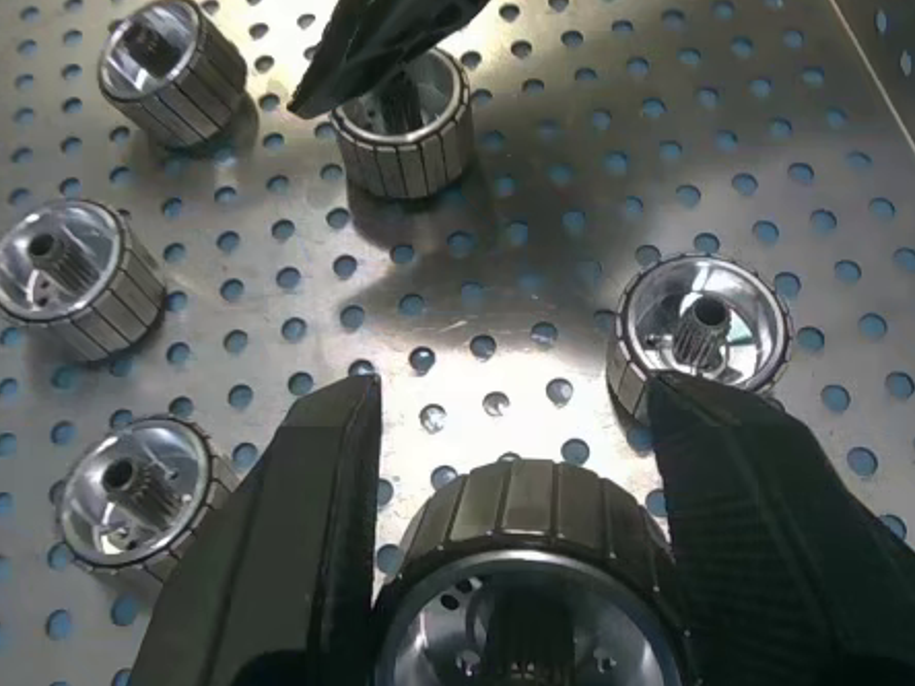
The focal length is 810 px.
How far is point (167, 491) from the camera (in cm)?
16.5
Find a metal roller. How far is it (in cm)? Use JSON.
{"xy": [73, 277], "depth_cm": 19.1}
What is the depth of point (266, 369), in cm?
19.8
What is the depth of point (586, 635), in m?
0.087
